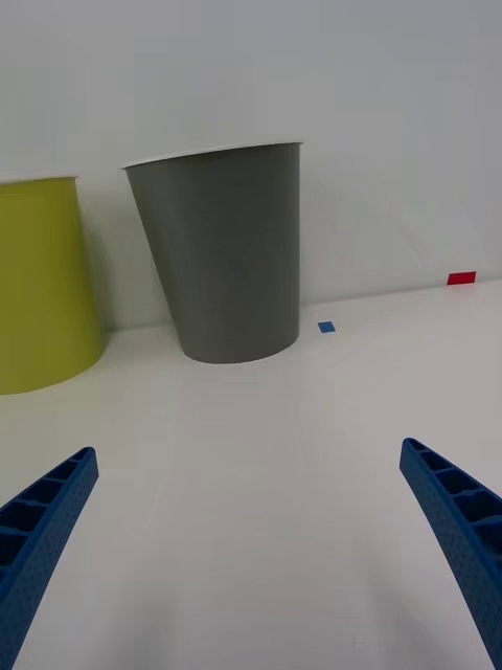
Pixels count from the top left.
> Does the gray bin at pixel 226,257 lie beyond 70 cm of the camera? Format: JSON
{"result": false}
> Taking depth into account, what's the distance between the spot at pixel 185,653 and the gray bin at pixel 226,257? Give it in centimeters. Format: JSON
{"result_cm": 32.8}
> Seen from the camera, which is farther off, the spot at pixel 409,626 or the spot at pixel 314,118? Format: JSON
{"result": "spot at pixel 314,118"}
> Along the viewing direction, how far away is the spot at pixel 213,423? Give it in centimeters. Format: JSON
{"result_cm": 36.8}
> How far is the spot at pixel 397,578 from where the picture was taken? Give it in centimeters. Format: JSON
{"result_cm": 21.1}
